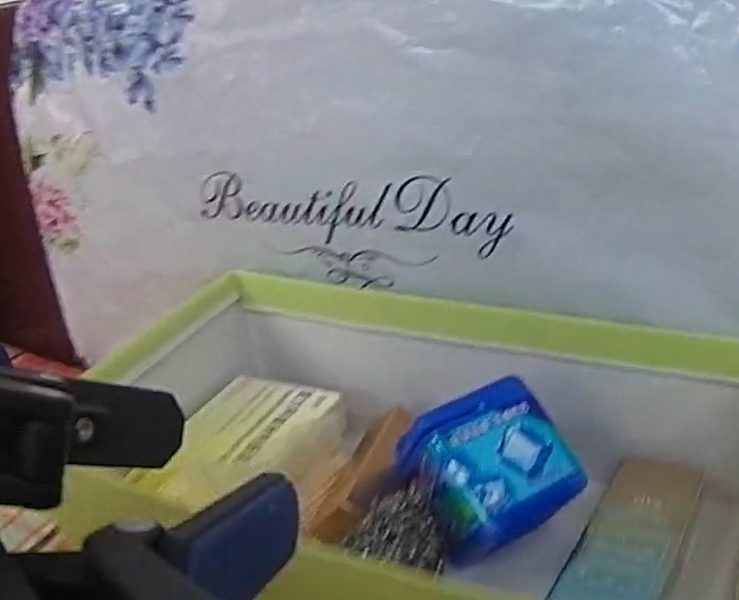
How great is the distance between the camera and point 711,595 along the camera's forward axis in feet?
0.85

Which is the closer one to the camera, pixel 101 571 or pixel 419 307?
pixel 101 571

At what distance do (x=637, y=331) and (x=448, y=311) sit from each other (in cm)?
8.7

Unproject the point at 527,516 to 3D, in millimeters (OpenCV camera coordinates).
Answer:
(59, 84, 286)

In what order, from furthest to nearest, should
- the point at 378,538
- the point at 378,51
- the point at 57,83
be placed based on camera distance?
the point at 57,83
the point at 378,51
the point at 378,538

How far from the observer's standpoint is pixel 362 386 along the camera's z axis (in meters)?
0.39

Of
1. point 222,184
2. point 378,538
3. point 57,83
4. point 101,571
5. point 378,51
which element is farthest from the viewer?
point 57,83

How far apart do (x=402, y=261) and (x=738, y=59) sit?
0.576ft

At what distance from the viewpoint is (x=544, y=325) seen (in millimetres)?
326

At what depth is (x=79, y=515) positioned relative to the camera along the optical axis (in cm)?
28.9

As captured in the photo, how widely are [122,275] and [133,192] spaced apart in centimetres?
6.0

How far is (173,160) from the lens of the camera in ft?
1.32

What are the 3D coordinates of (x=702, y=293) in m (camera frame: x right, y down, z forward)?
(0.135, -0.002, 0.293)

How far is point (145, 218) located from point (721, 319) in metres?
0.31

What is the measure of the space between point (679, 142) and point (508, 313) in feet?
0.35

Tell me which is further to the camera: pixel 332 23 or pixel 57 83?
pixel 57 83

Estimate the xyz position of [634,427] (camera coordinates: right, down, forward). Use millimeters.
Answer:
(115, 57, 321)

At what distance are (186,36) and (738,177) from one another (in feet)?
0.89

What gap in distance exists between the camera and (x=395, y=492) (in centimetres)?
30.9

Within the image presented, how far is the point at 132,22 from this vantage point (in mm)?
384

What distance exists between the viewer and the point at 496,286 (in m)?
0.34

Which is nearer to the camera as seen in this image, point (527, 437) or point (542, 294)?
point (527, 437)

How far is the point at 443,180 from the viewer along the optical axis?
33.1cm
